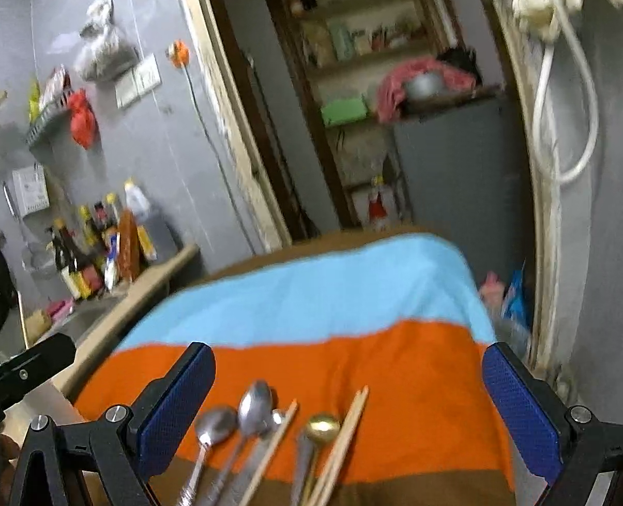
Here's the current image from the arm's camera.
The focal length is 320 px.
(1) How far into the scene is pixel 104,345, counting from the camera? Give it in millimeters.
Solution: About 525 millimeters.
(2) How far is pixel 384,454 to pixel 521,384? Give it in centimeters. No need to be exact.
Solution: It's about 16 centimeters.
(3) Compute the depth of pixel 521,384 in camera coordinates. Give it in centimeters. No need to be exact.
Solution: Approximately 7 centimeters.
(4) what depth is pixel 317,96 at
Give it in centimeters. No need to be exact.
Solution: The camera is 184 centimeters from pixel 317,96.
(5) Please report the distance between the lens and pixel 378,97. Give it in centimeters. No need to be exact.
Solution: Estimated at 165 centimeters.
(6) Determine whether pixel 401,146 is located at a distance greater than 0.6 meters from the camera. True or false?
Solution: true
